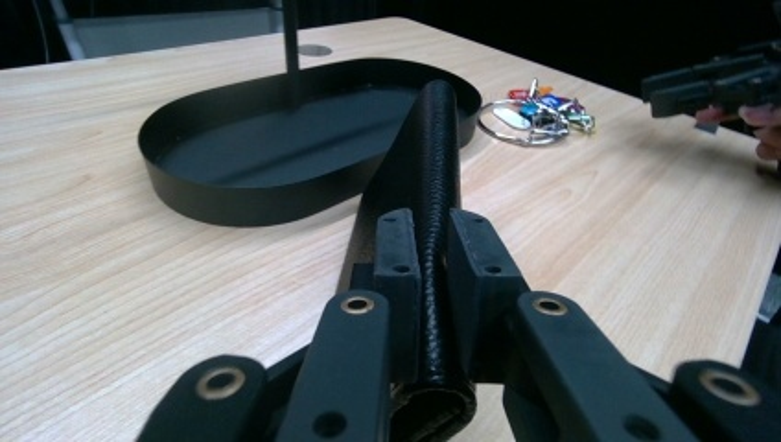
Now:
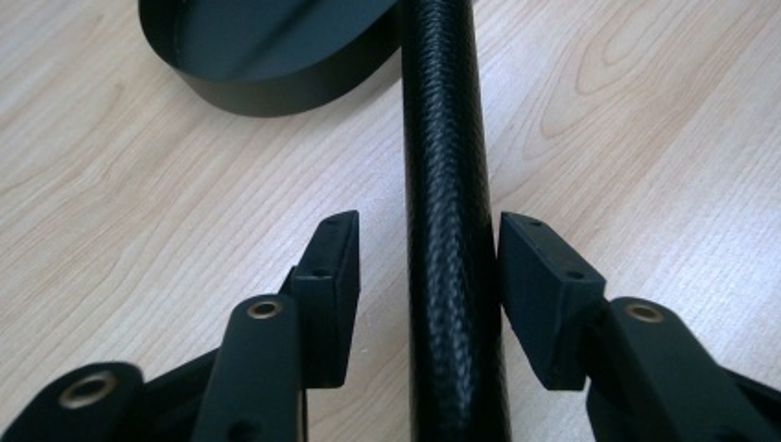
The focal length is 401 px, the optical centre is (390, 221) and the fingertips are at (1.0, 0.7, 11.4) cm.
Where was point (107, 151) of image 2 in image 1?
[42, 219]
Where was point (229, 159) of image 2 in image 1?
[163, 247]
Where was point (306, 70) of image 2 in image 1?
[271, 190]
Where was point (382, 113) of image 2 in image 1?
[317, 240]
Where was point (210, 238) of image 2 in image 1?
[109, 307]
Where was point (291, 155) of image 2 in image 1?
[224, 255]
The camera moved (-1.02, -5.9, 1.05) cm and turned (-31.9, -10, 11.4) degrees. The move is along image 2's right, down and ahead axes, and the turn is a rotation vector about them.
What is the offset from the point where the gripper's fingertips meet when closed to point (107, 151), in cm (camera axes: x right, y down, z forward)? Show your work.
In image 1: (42, 219)
Lens distortion: small
With the camera's turn undone = (42, 219) rotated by (31.9, 10, -11.4) degrees = (104, 55)
Disparity in y = 55 - 151 = -96 px
Pixels from centre = 55 - 221 = -166 px
Depth = (focal length * move down - pixels from centre * move ahead) / disparity = (401 * (-5.9) - (-166) * 1.05) / (-96) = (-2365.9 - (-174.3)) / (-96) = -2191.6 / (-96) = 22.8 cm
Right of the camera = (x - centre x) * depth / focal length = (107 - 390) * 22.8 / 401 = -16.1 cm
Down from the camera = (y - centre y) * depth / focal length = (151 - 221) * 22.8 / 401 = -4.0 cm
From the fingertips = (right, down, depth) - fingertips = (-16.1, -4.0, 22.8) - (1.0, 0.7, 11.4) = (-17.1, -4.7, 11.4) cm
Between the fingers? no
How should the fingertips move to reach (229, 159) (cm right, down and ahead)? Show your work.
In image 1: (163, 247)
Lens distortion: small
With the camera's turn undone = (163, 247) rotated by (31.9, 10, -11.4) degrees = (219, 57)
Disparity in y = 57 - 159 = -102 px
Pixels from centre = 57 - 221 = -164 px
Depth = (focal length * move down - pixels from centre * move ahead) / disparity = (401 * (-5.9) - (-164) * 1.05) / (-102) = (-2365.9 - (-172.2)) / (-102) = -2193.7 / (-102) = 21.5 cm
Right of the camera = (x - centre x) * depth / focal length = (229 - 390) * 21.5 / 401 = -8.6 cm
Down from the camera = (y - centre y) * depth / focal length = (159 - 221) * 21.5 / 401 = -3.3 cm
From the fingertips = (right, down, depth) - fingertips = (-8.6, -3.3, 21.5) - (1.0, 0.7, 11.4) = (-9.6, -4.0, 10.1) cm
Between the fingers? no
